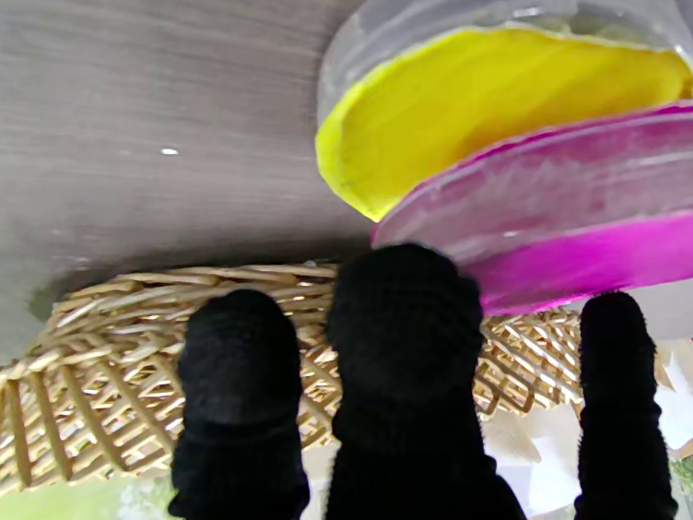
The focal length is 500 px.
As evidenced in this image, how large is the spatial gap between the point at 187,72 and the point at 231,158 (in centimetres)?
3.3

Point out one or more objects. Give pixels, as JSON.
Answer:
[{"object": "yellow dish", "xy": [497, 109]}]

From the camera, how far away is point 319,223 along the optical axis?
19.0 centimetres

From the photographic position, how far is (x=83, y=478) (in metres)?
0.171

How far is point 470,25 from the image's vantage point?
85mm

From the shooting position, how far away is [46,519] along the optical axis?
1.547ft

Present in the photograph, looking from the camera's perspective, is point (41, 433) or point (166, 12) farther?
point (41, 433)

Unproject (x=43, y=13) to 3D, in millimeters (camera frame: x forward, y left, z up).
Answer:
(101, 51, 42)

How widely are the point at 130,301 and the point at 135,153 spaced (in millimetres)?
84

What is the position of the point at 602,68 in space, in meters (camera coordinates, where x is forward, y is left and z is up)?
(0.090, -0.049, 0.037)

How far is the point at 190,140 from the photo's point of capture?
0.453 ft

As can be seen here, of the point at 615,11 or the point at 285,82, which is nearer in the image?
the point at 615,11

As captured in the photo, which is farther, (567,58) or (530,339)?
(530,339)

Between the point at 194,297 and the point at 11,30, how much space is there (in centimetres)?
11.8

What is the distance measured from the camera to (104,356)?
189mm

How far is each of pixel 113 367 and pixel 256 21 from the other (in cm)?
13.4

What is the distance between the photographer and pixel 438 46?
8.7cm

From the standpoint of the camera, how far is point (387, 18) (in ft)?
0.308
